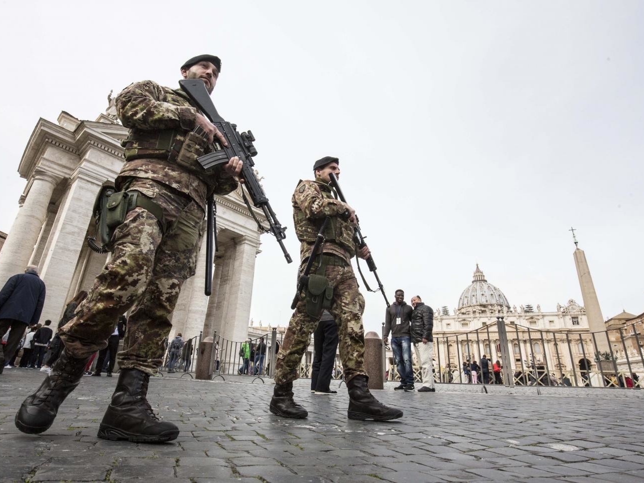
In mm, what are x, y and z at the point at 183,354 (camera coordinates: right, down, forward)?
(-7015, 5693, 18846)

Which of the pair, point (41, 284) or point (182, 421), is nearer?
point (182, 421)

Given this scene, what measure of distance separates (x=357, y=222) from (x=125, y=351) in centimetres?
284

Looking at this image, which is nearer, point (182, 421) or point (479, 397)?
point (182, 421)

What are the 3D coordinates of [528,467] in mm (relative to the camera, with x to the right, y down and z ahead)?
(1047, 1143, 1897)

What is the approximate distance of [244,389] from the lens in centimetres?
740

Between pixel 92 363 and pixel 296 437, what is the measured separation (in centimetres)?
1170

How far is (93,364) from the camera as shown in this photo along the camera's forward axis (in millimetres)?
11860

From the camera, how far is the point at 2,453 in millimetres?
1716

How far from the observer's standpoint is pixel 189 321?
2114 cm

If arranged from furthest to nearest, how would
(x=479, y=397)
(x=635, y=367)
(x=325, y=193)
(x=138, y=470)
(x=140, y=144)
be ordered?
(x=635, y=367)
(x=479, y=397)
(x=325, y=193)
(x=140, y=144)
(x=138, y=470)

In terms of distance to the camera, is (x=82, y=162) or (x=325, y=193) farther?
(x=82, y=162)

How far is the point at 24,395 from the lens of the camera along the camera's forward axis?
14.3 ft

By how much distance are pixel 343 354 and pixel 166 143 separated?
2.54 meters

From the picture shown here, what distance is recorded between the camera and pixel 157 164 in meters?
2.72

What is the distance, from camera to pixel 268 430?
2.71 m

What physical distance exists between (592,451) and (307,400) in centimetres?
383

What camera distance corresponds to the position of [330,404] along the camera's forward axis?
16.3ft

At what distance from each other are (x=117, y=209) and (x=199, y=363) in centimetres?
1136

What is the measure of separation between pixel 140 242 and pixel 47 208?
22.8 metres

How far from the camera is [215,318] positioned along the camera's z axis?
995 inches

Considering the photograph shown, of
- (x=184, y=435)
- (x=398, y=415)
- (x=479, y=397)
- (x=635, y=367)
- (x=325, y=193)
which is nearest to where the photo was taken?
(x=184, y=435)

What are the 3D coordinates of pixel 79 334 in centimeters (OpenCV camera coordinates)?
(-142, 55, 219)
